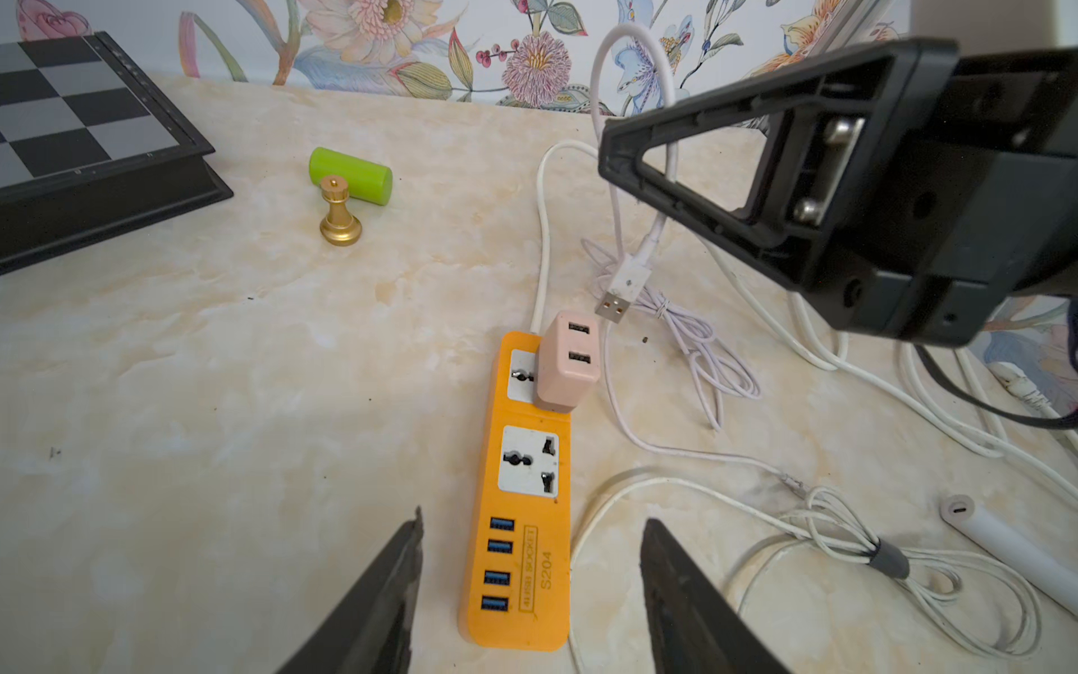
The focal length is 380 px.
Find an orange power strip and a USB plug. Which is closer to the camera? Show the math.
Orange power strip: at (555, 583), depth ≈ 18.1 cm
USB plug: at (616, 296), depth ≈ 15.3 cm
Depths: 15.3 < 18.1
Answer: USB plug
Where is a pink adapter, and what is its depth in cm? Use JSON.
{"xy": [569, 364], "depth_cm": 19.7}
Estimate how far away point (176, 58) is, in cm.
36.0
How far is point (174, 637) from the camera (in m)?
0.16
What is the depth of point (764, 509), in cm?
26.8
